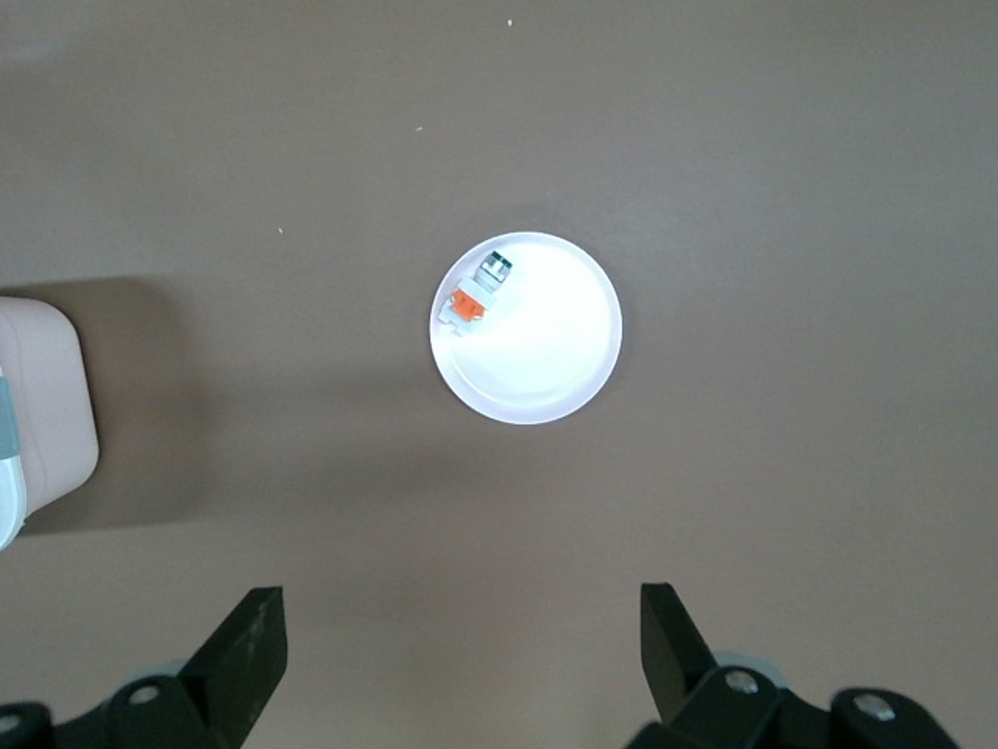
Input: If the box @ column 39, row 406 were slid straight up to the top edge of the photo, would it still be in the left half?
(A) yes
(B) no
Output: (A) yes
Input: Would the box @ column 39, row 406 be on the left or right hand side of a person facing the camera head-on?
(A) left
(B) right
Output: (B) right
